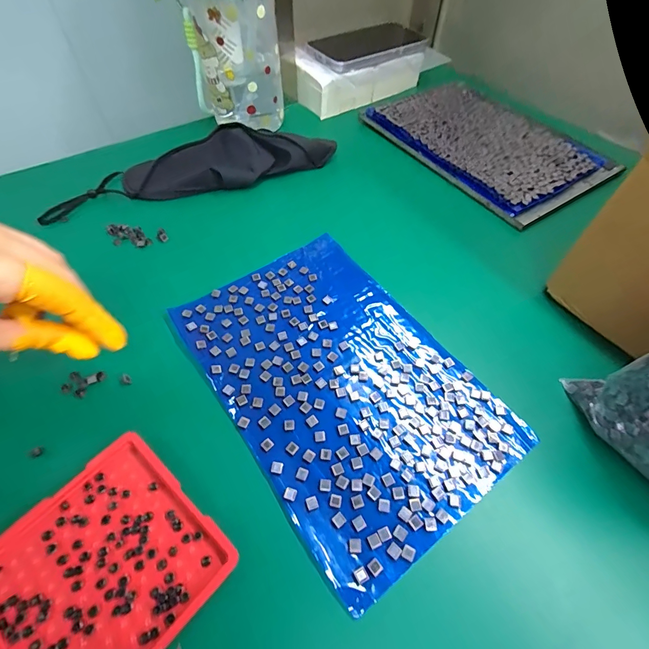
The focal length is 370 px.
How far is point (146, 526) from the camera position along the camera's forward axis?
7.77 inches

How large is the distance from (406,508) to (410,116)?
42.8 cm

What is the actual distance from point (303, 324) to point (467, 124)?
0.339 metres

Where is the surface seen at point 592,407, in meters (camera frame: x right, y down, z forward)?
(0.165, 0.051, 0.225)

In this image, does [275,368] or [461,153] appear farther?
[461,153]

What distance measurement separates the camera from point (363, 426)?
232 mm

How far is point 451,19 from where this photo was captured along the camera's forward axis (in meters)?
0.534

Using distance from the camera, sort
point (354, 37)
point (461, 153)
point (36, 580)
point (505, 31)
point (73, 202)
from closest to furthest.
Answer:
point (36, 580), point (73, 202), point (461, 153), point (354, 37), point (505, 31)

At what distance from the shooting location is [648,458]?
194mm

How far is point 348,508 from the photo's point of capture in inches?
8.02

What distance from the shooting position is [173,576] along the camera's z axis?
0.185 metres

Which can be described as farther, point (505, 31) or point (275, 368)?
point (505, 31)

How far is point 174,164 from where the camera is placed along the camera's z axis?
0.357m

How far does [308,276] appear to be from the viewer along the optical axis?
0.301m

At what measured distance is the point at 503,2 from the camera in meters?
0.536

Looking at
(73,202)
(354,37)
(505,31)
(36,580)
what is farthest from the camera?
(505,31)

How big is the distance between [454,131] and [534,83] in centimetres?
36.6

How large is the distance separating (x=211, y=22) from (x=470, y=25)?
42.0 cm

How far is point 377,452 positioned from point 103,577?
156 mm

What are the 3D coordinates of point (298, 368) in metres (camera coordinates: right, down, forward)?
(-0.018, 0.030, 0.253)

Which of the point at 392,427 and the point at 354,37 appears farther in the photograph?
the point at 354,37

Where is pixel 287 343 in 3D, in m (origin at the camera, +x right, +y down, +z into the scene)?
(-0.026, 0.014, 0.264)

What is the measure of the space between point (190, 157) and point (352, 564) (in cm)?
36.6
